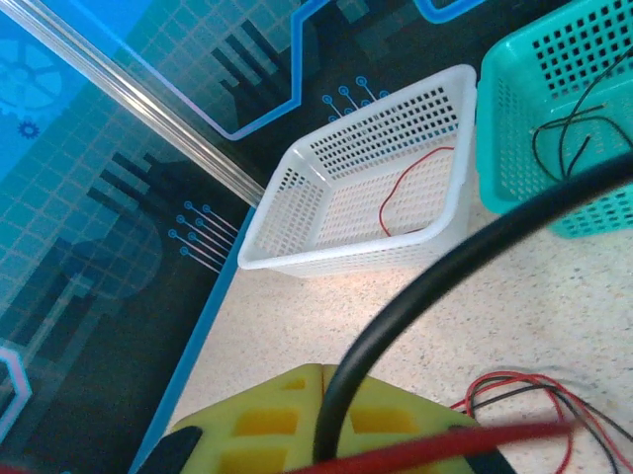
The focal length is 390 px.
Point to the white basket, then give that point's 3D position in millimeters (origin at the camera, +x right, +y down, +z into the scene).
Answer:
(298, 212), at (-34, -48, 661)

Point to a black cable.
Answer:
[444, 267]

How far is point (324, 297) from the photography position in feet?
1.867

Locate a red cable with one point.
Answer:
(465, 439)

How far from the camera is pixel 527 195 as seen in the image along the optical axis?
377 millimetres

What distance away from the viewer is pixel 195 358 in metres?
0.735

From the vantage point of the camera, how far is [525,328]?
35.9 cm

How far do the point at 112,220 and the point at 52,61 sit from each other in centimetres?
29.6

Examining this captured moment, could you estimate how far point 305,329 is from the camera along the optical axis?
0.561 m

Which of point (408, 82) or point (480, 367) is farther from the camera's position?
point (408, 82)

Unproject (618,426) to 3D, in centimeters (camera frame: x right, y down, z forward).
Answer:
(21.7, 13.4, 27.7)

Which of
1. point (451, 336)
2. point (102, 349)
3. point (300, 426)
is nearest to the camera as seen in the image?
point (300, 426)

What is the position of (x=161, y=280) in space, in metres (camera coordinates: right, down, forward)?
(-0.310, 0.079, 0.765)

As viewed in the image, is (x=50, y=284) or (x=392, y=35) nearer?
(x=392, y=35)

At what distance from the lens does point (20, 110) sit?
63.6 centimetres

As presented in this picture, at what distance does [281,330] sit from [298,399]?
536 millimetres

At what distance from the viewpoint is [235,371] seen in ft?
2.015

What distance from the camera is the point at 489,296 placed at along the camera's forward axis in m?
0.400

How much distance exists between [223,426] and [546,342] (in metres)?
0.356

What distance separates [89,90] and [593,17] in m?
0.782
